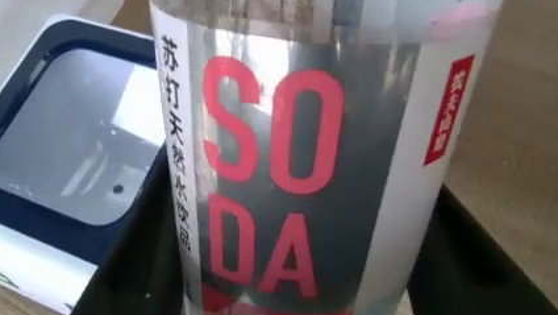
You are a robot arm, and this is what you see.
**between the point at x=53, y=276 and the point at x=50, y=92 which is further from camera**
the point at x=50, y=92

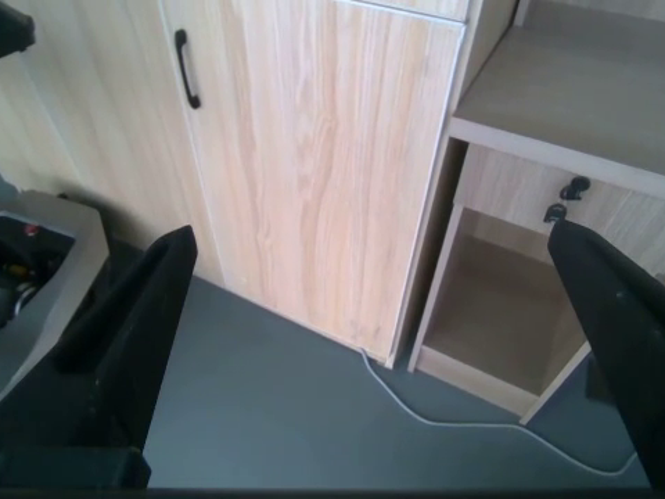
**between the point at x=232, y=381 and the point at x=369, y=126 which is further from camera**
the point at x=232, y=381

